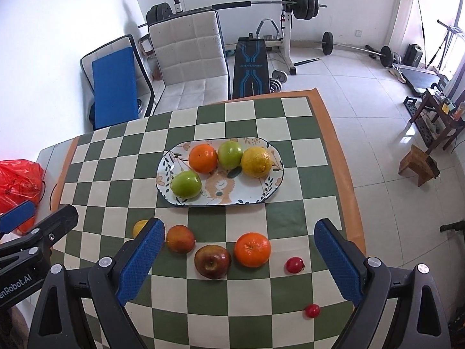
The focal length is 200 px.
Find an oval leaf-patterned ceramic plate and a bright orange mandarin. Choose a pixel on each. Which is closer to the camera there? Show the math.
Oval leaf-patterned ceramic plate: pixel (273, 186), depth ~ 37.3 cm
Bright orange mandarin: pixel (252, 249), depth ~ 29.8 cm
Comparison: 29.8 < 37.3
Closer to the camera: bright orange mandarin
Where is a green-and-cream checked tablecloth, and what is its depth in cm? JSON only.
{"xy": [240, 316], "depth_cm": 27.7}
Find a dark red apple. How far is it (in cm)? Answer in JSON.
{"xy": [212, 261], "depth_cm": 28.6}
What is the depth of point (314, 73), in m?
1.649
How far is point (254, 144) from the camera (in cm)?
42.9
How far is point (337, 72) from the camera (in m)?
1.658
